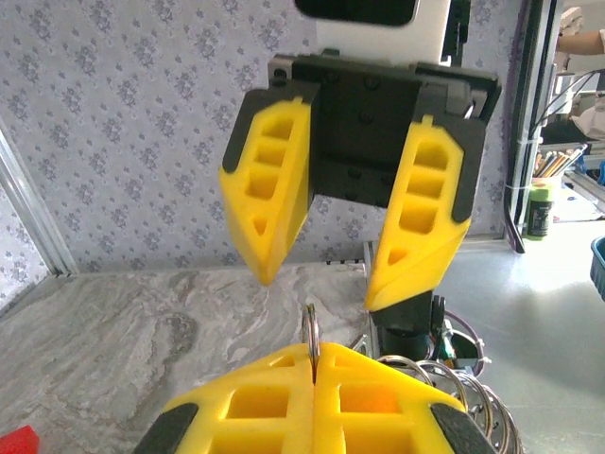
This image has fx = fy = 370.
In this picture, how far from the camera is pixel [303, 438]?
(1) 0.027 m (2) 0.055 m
2
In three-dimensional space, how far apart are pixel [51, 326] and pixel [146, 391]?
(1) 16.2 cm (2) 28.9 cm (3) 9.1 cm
2
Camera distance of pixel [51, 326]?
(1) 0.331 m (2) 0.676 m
2
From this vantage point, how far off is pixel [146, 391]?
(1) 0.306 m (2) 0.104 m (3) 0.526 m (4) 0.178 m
3
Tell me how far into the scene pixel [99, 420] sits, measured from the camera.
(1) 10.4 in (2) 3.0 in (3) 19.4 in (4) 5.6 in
3
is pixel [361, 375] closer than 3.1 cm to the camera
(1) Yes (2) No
2
